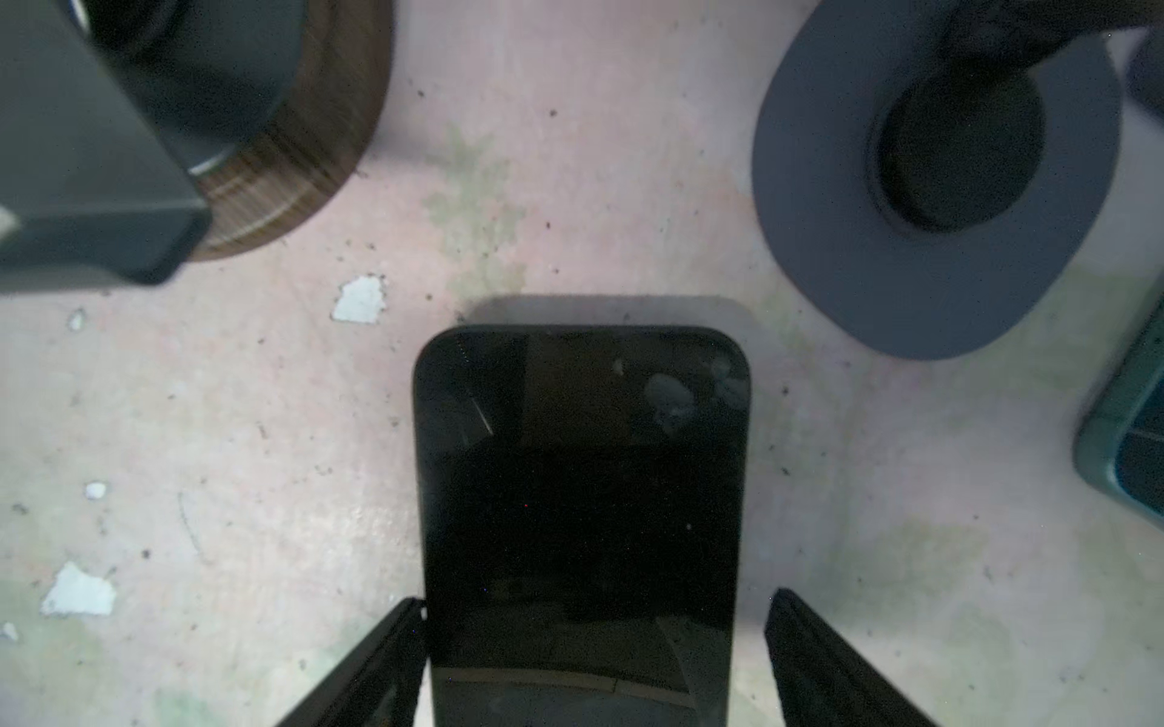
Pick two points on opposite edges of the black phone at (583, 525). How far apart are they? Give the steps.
Actual span: about 6.9 cm
Edges: (421, 525), (740, 525)
Span in the image = 740 - 421 = 319 px
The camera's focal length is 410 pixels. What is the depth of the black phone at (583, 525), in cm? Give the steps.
Depth = focal length * actual span / span in the image = 410 * 6.9 / 319 = 8.9 cm
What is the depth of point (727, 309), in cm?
9.5
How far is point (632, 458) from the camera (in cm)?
8.7
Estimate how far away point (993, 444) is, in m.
0.104
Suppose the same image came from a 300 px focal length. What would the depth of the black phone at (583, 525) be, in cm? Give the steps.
Depth = focal length * actual span / span in the image = 300 * 6.9 / 319 = 6.5 cm
